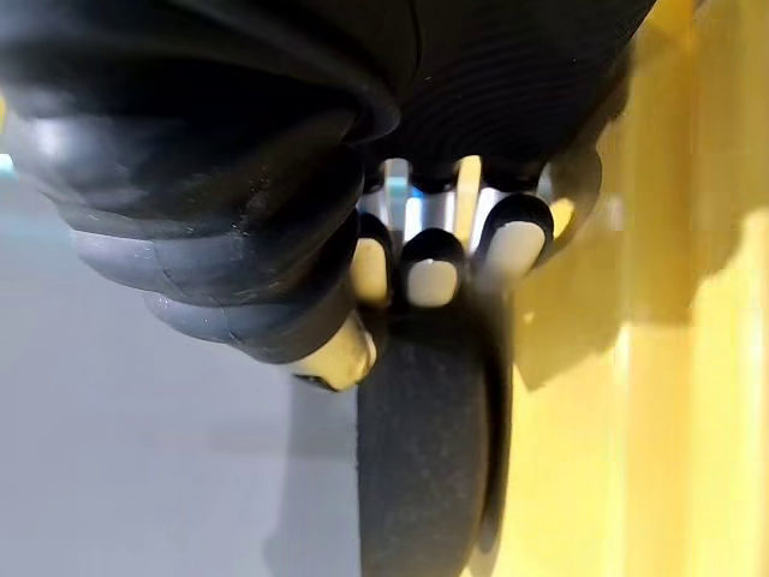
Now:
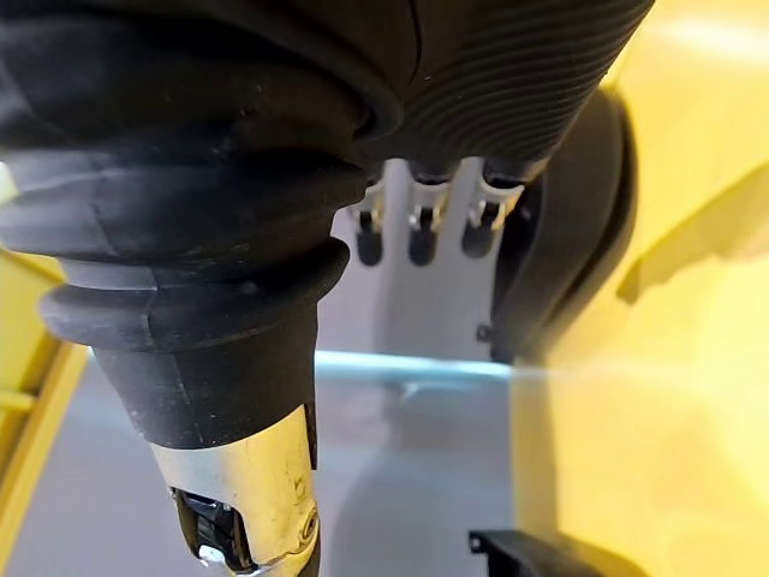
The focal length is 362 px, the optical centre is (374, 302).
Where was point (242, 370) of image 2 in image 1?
on the gripper
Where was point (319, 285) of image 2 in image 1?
on the gripper
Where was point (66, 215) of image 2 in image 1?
moved
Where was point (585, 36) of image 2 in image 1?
on the gripper
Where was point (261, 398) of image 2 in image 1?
on the gripper
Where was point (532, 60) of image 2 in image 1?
on the gripper
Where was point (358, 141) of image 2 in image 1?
on the gripper
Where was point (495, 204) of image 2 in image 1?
on the gripper
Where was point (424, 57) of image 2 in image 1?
on the gripper
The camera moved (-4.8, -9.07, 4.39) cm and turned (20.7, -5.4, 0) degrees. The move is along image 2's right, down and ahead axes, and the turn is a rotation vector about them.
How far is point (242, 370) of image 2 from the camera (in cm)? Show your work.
Same point in image 1: it moves with the camera, so can't triangulate
Depth ≈ 6.5 cm
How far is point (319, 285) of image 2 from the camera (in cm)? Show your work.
Same point in image 1: it moves with the camera, so can't triangulate
Depth ≈ 6.4 cm
